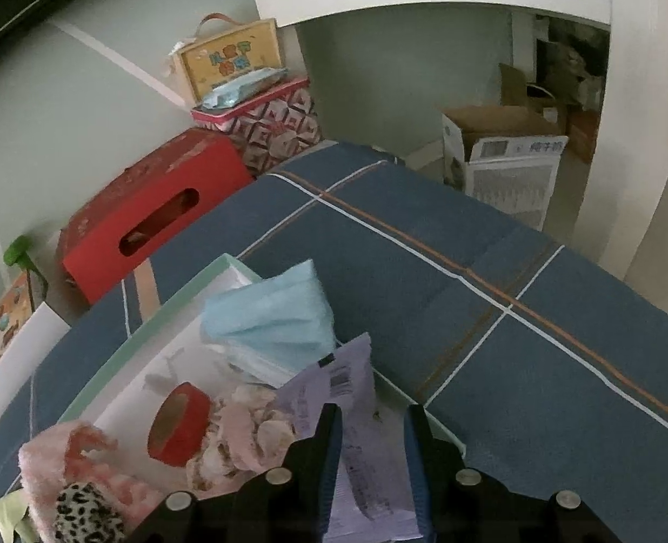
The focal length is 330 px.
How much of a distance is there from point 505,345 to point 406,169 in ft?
0.767

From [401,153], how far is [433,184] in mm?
845

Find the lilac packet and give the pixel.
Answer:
(356,454)

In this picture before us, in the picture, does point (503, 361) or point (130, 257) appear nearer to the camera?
point (503, 361)

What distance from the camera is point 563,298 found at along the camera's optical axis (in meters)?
0.190

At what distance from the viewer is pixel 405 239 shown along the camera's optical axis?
0.857 ft

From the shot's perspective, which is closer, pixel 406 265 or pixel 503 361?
pixel 503 361

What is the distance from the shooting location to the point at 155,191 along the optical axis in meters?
0.451

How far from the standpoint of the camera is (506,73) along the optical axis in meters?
1.130

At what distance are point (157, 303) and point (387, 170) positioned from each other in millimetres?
278

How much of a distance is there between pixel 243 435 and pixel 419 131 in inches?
45.25

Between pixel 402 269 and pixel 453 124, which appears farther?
pixel 453 124

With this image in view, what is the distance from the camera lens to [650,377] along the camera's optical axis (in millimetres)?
132

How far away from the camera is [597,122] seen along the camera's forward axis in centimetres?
97.9

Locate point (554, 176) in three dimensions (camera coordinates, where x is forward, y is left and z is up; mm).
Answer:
(515, -405, 199)

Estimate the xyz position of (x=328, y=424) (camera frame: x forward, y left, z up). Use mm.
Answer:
(98, 2, -48)

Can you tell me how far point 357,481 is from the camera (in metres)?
0.109

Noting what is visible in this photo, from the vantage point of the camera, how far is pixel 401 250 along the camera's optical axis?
25.4cm
